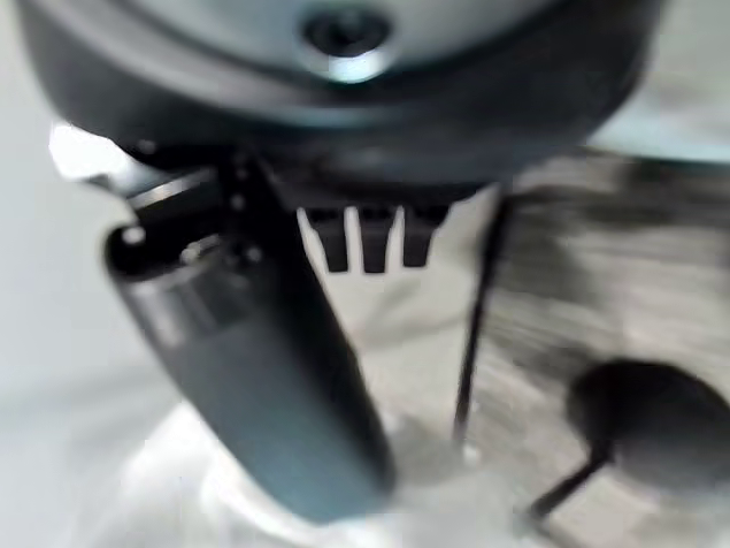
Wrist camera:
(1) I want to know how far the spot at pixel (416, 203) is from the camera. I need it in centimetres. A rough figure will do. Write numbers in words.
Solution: eight centimetres
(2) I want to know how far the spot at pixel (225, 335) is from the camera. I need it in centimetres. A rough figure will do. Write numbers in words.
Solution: seven centimetres
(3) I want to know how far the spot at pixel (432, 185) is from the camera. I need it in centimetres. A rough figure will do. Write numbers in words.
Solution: seven centimetres
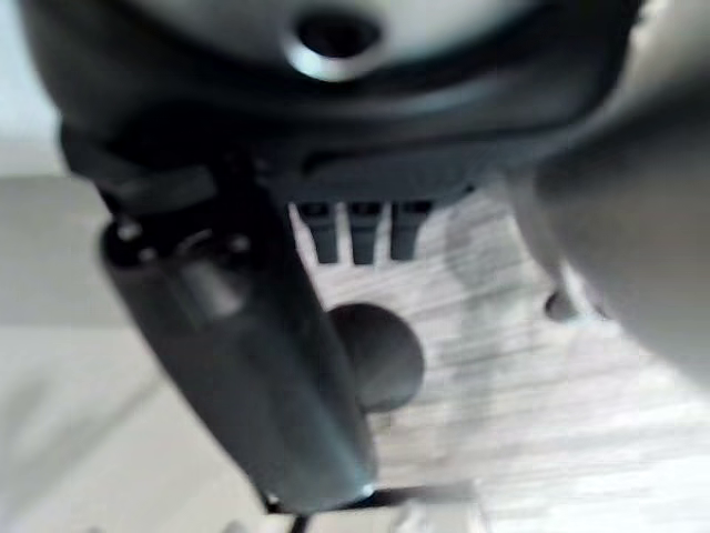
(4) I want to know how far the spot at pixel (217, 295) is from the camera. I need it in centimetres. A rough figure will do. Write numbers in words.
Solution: eight centimetres
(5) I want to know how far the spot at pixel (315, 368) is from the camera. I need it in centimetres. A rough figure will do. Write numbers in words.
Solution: eleven centimetres
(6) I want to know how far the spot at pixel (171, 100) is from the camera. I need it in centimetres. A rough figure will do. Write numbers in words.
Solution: five centimetres
